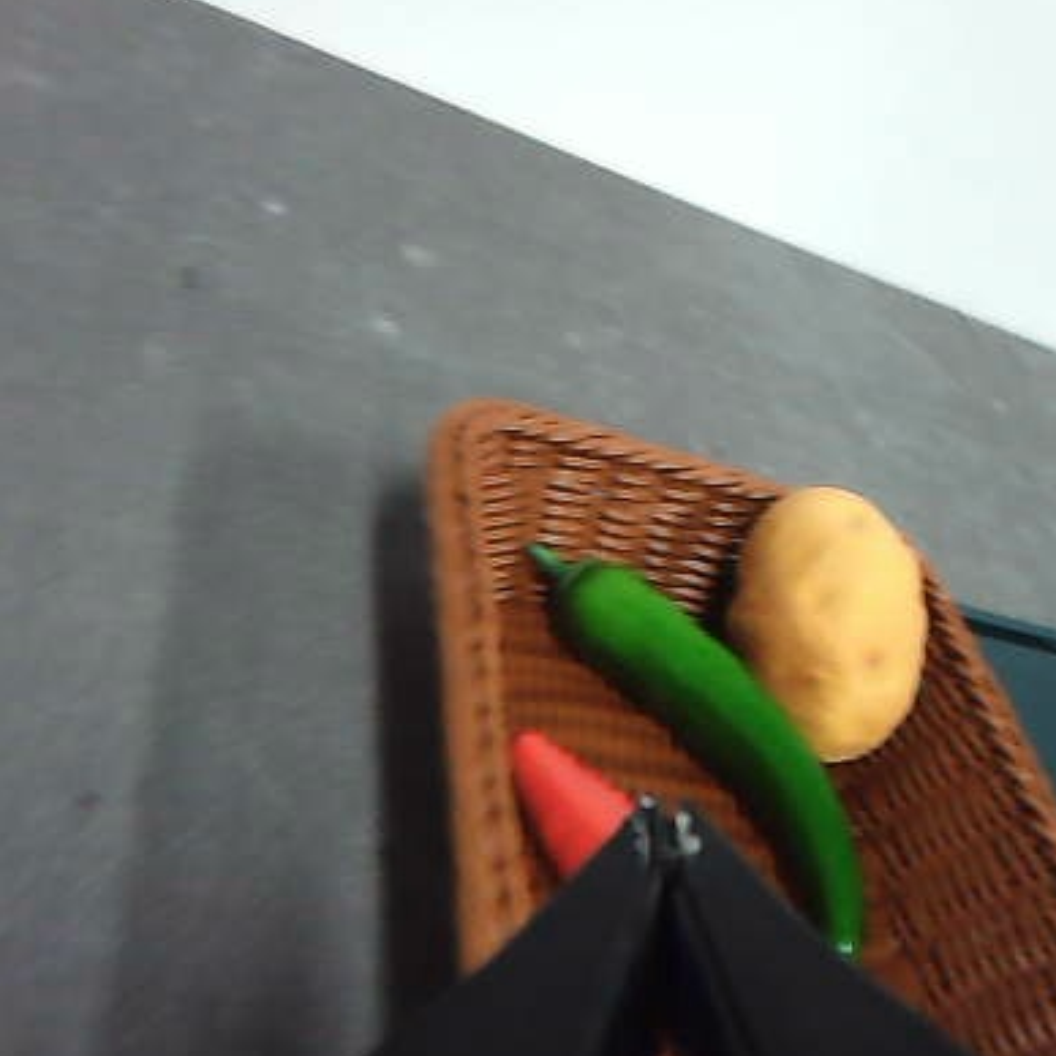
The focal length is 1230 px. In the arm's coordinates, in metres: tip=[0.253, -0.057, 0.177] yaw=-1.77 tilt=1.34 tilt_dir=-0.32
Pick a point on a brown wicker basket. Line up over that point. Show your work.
Brown wicker basket: at (488, 624)
Where the gripper would land: below the image
Error right in the image ≈ 0.001 m
Error up in the image ≈ 0.159 m
Image right, in the arm's axes = (cos(yaw), sin(yaw)) = (cos(-1.77), sin(-1.77)) = (-0.198, -0.980)
Image up, in the arm's axes = (-sin(yaw), cos(yaw)) = (0.980, -0.198)
Move = error right · image right + error up · image up = 0.001 · (-0.198, -0.980) + 0.159 · (0.980, -0.198) = (0.156, -0.032) m
Target = tip + move = (0.253, -0.057) + (0.156, -0.032) = (0.409, -0.089) m
Length of the move = √(0.156² + (-0.032)²) = 0.159 m
Lined up already (within 0.02 m)? 0.159 ≥ 0.02, so no
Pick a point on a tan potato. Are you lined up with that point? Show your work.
Tan potato: at (834, 624)
Where the gripper would land: below the image
Error right in the image ≈ 0.109 m
Error up in the image ≈ 0.217 m
Image right, in the arm's axes = (cos(yaw), sin(yaw)) = (cos(-1.77), sin(-1.77)) = (-0.198, -0.980)
Image up, in the arm's axes = (-sin(yaw), cos(yaw)) = (0.980, -0.198)
Move = error right · image right + error up · image up = 0.109 · (-0.198, -0.980) + 0.217 · (0.980, -0.198) = (0.191, -0.150) m
Target = tip + move = (0.253, -0.057) + (0.191, -0.150) = (0.444, -0.207) m
Length of the move = √(0.191² + (-0.150)²) = 0.243 m
Lined up (within 0.02 m)? 0.243 ≥ 0.02, so no
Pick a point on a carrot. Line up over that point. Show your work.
Carrot: at (567, 798)
Where the gripper would land: below the image
Error right in the image ≈ 0.039 m
Error up in the image ≈ 0.145 m
Image right, in the arm's axes = (cos(yaw), sin(yaw)) = (cos(-1.77), sin(-1.77)) = (-0.198, -0.980)
Image up, in the arm's axes = (-sin(yaw), cos(yaw)) = (0.980, -0.198)
Move = error right · image right + error up · image up = 0.039 · (-0.198, -0.980) + 0.145 · (0.980, -0.198) = (0.134, -0.067) m
Target = tip + move = (0.253, -0.057) + (0.134, -0.067) = (0.387, -0.124) m
Length of the move = √(0.134² + (-0.067)²) = 0.150 m
Lined up already (within 0.02 m)? 0.150 ≥ 0.02, so no
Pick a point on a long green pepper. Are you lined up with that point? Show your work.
Long green pepper: at (714, 717)
Where the gripper would land: below the image
Error right in the image ≈ 0.083 m
Error up in the image ≈ 0.195 m
Image right, in the arm's axes = (cos(yaw), sin(yaw)) = (cos(-1.77), sin(-1.77)) = (-0.198, -0.980)
Image up, in the arm's axes = (-sin(yaw), cos(yaw)) = (0.980, -0.198)
Move = error right · image right + error up · image up = 0.083 · (-0.198, -0.980) + 0.195 · (0.980, -0.198) = (0.175, -0.120) m
Target = tip + move = (0.253, -0.057) + (0.175, -0.120) = (0.428, -0.177) m
Length of the move = √(0.175² + (-0.120)²) = 0.212 m
Lined up (within 0.02 m)? 0.212 ≥ 0.02, so no
